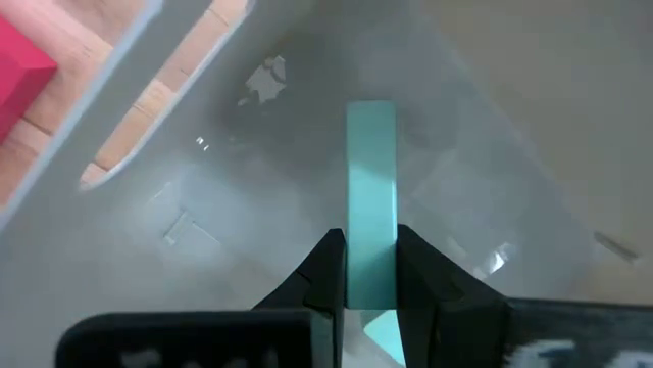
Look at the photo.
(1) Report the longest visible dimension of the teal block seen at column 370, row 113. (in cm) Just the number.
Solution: 5.9
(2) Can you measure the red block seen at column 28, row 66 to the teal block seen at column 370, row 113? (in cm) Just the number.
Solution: 11.5
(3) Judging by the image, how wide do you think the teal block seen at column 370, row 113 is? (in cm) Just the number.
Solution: 1.4
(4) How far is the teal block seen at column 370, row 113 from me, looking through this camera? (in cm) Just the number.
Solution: 9.9
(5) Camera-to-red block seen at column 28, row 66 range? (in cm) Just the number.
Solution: 11.0
